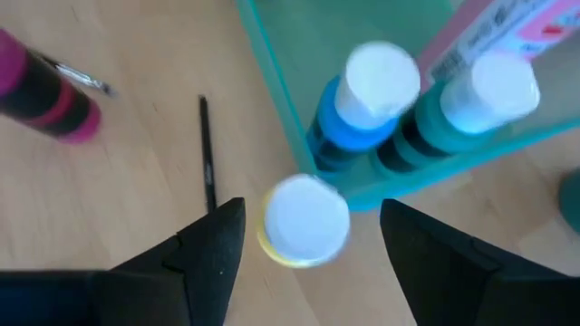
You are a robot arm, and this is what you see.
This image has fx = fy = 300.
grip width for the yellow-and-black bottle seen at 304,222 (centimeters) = 2.7
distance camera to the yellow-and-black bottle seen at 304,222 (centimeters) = 8.9
